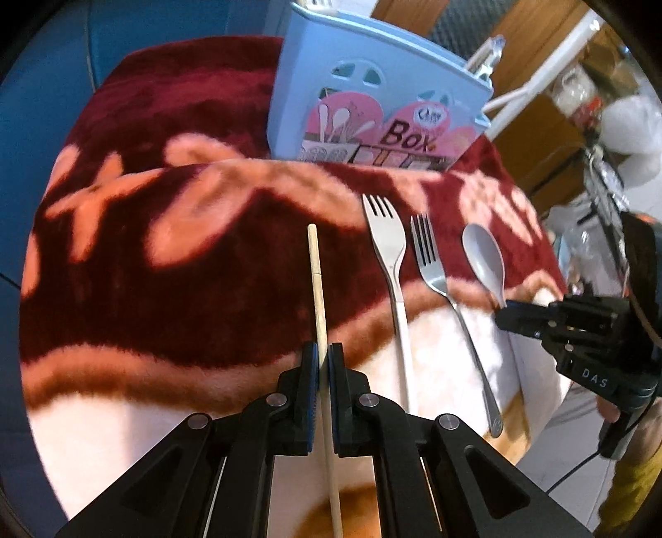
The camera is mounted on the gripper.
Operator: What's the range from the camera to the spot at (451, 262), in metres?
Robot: 0.175
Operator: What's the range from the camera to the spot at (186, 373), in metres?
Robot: 0.103
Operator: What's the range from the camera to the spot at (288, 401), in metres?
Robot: 0.078
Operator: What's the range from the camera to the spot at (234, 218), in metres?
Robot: 0.135
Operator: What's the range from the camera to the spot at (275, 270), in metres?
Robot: 0.133
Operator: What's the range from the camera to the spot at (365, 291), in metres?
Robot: 0.145
